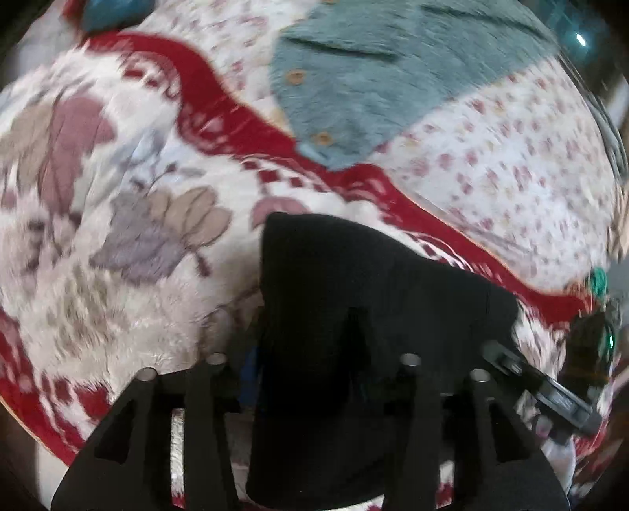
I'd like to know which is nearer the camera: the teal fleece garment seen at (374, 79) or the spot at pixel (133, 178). the spot at pixel (133, 178)
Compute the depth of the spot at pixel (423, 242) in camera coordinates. 0.304 m
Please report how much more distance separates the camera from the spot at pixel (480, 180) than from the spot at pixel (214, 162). 0.097 m
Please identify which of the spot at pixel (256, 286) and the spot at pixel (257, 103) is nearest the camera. the spot at pixel (256, 286)
